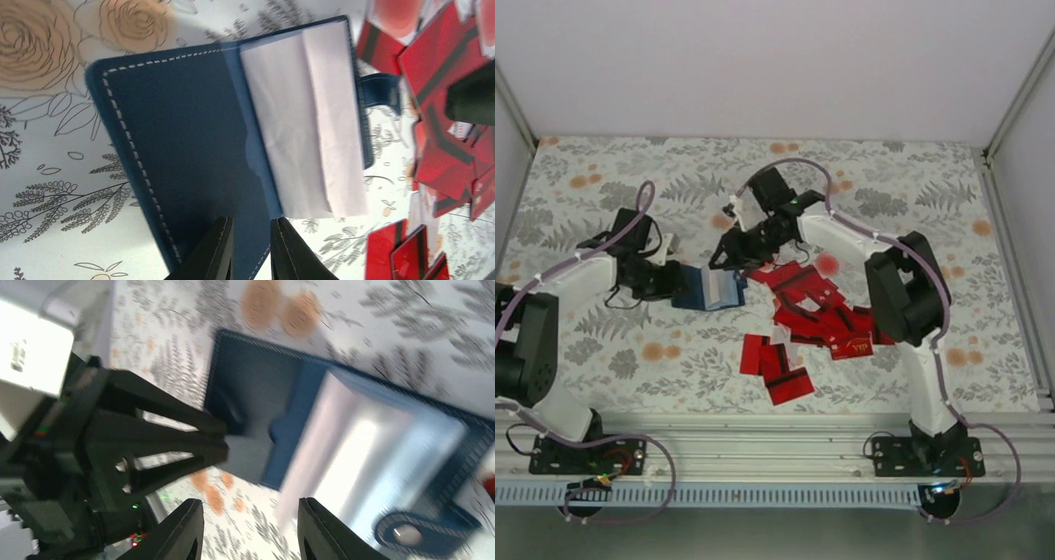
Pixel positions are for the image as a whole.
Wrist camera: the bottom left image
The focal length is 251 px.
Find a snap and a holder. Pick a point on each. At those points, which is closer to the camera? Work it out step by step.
Snap: at (408, 534), depth: about 11.7 cm
Holder: at (257, 390), depth: about 17.2 cm
Depths: 11.7 < 17.2
Answer: snap
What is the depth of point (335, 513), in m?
0.135
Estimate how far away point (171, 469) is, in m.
0.161
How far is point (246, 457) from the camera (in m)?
0.193
